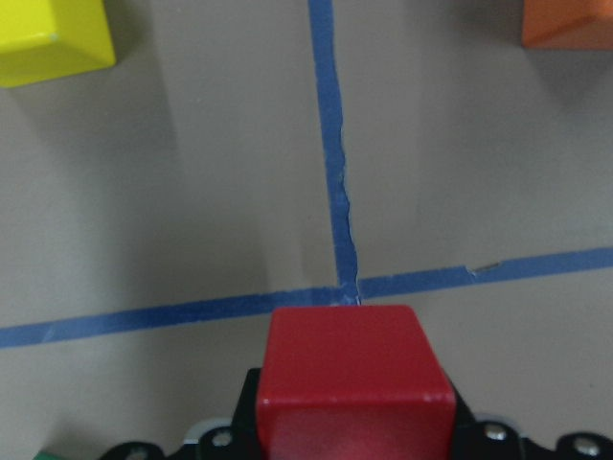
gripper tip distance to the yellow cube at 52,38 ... 15.1 cm
